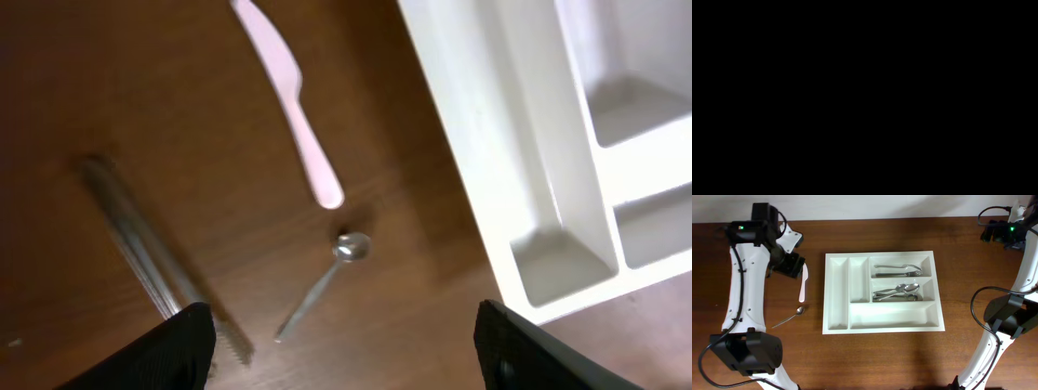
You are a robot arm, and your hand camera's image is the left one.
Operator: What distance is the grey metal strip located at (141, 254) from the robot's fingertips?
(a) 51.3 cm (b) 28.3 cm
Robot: b
